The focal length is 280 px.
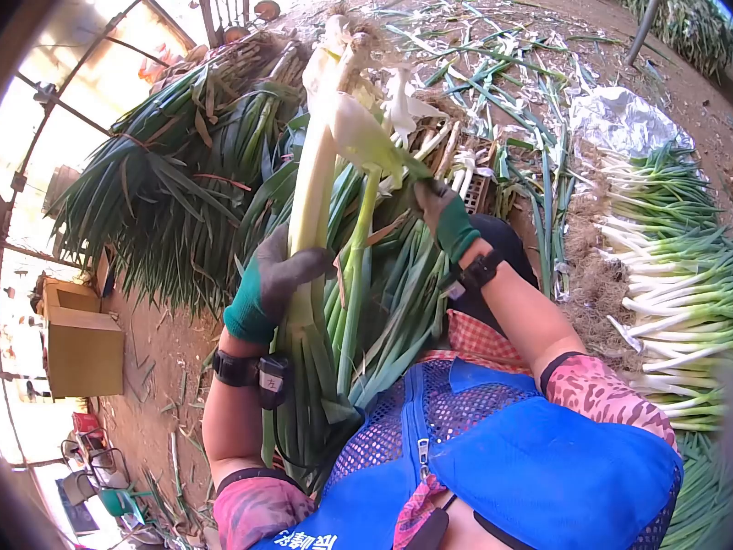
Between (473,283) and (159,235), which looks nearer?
(473,283)

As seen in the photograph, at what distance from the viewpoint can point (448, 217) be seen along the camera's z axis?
1.280 feet

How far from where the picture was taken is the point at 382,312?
0.53 m

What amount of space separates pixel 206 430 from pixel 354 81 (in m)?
0.45

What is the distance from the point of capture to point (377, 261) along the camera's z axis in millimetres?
605

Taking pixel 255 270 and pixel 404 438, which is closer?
pixel 404 438

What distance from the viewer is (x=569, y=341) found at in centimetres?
28.7

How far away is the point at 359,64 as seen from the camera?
248 millimetres

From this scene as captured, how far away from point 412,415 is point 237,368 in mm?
191

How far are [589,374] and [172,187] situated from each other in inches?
35.27

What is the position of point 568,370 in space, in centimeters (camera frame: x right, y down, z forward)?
(21.3, 10.2, 23.1)

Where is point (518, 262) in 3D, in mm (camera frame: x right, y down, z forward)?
(299, -27, 500)

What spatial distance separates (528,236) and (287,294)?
0.84 m

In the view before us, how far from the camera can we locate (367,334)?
0.50 metres

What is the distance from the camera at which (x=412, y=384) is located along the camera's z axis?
0.34 meters

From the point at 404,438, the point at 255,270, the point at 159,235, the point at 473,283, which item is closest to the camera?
the point at 404,438

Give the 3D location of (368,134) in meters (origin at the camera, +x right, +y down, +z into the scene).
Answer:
(0.000, -0.147, 0.271)

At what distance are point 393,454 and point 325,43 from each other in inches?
18.05

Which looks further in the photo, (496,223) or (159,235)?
(159,235)

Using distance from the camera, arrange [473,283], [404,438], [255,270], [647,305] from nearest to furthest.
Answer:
[404,438]
[255,270]
[473,283]
[647,305]

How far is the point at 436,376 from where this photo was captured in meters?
0.35

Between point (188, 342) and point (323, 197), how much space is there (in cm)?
132.8

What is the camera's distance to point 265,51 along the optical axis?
2.455 feet
